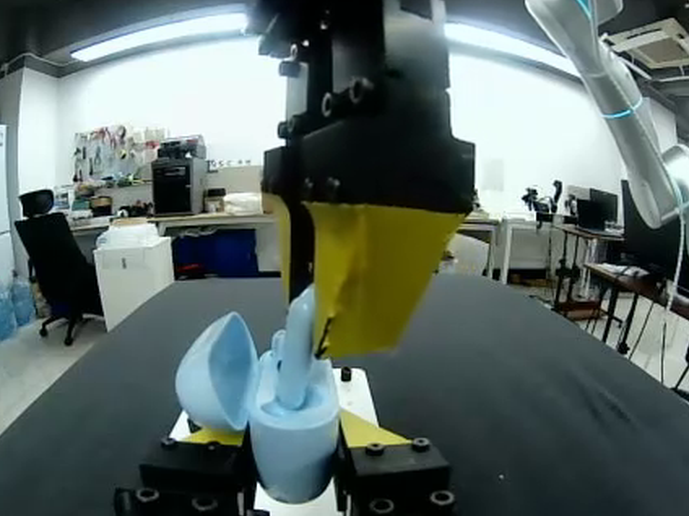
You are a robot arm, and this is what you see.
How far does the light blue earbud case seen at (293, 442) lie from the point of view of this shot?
3.0 in

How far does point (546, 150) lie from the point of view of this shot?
118.9 in

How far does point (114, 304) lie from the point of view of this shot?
74.2 in

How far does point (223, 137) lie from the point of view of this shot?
111.5 in

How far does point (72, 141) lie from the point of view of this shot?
103.2 in

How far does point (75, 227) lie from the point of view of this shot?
88.9 in

